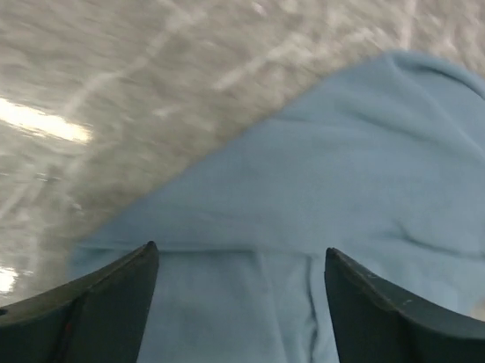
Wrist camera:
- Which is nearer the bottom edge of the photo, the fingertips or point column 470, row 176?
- The fingertips are nearer the bottom of the photo than point column 470, row 176.
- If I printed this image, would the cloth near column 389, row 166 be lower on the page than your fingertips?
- No.
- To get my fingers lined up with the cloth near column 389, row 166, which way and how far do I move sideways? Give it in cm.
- Best guess: 11.3 centimeters right.
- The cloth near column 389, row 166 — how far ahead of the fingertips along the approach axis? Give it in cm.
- 12.5 centimeters or so.
